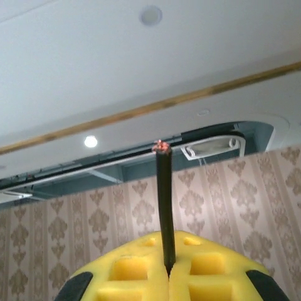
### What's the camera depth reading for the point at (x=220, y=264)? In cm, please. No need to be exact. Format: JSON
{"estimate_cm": 7}

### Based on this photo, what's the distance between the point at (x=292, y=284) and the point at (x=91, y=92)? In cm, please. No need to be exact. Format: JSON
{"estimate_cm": 196}

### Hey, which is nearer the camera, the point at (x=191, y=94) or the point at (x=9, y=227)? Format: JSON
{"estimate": "point at (x=9, y=227)"}

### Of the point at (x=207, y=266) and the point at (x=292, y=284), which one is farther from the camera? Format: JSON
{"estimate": "point at (x=292, y=284)"}

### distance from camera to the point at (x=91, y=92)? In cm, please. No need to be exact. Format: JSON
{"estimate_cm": 212}

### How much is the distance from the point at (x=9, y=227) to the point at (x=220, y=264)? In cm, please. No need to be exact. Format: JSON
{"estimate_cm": 92}

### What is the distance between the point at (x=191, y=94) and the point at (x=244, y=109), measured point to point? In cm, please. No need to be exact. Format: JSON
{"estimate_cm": 73}

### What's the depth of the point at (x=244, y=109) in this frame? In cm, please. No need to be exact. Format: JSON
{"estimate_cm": 264}

